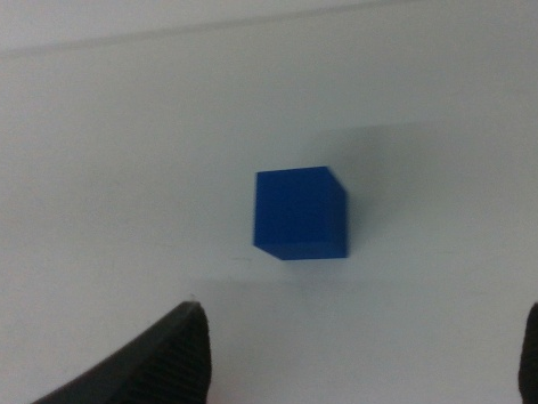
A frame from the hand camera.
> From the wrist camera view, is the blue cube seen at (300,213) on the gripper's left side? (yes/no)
yes
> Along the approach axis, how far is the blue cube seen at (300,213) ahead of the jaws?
7.9 in along the approach axis.
